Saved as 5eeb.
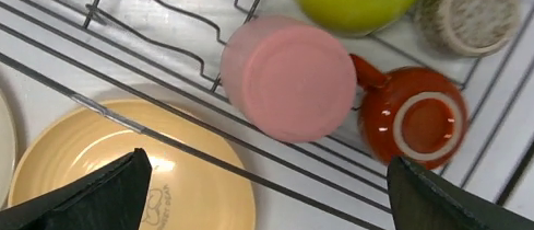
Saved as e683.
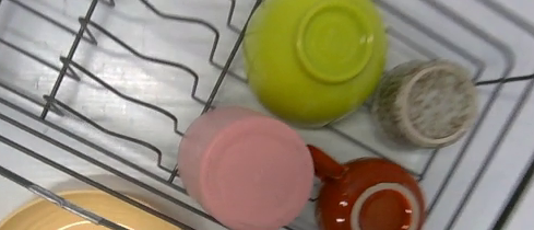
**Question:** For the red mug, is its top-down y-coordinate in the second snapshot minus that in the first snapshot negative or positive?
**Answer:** Positive

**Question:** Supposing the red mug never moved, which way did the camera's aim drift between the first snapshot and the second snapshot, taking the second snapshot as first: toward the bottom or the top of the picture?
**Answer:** The bottom

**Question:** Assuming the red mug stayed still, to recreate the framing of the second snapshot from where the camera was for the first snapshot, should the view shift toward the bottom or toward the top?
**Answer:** Toward the top

